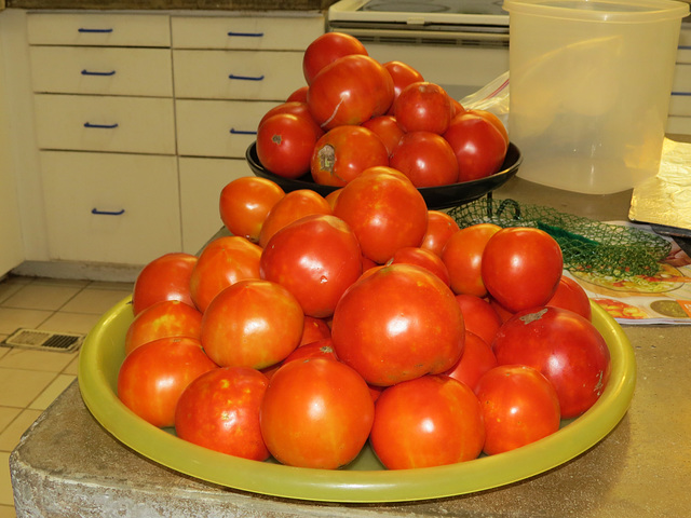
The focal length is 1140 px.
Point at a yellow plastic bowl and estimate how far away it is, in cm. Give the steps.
Pixel: (364, 466)
Edge pixels: (96, 419), (593, 445)
Size in the image = sqrt((593 - 96)^2 + (445 - 419)^2) = 498 px
Actual size: about 34.7 cm
Distance = focal length * actual size / size in the image = 1140 * 34.7 / 498 = 79.4 cm
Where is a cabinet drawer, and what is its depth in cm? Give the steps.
Pixel: (246, 31)
Edge pixels: (172, 32), (323, 31)
Size in the image = sqrt((323 - 172)^2 + (32 - 31)^2) = 151 px
Actual size: about 34.3 cm
Distance = focal length * actual size / size in the image = 1140 * 34.3 / 151 = 259.0 cm
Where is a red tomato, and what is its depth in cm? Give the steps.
Pixel: (397, 325)
Edge pixels: (332, 331), (462, 319)
Size in the image = sqrt((462 - 332)^2 + (331 - 319)^2) = 131 px
Actual size: about 9.6 cm
Distance = focal length * actual size / size in the image = 1140 * 9.6 / 131 = 83.5 cm
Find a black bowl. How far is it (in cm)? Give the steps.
Pixel: (427, 192)
Edge pixels: (254, 173), (511, 177)
Size in the image = sqrt((511 - 254)^2 + (177 - 173)^2) = 257 px
Actual size: about 27.5 cm
Distance = focal length * actual size / size in the image = 1140 * 27.5 / 257 = 122.0 cm
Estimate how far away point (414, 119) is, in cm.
124.4
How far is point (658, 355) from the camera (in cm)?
103.2
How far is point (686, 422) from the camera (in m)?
0.93
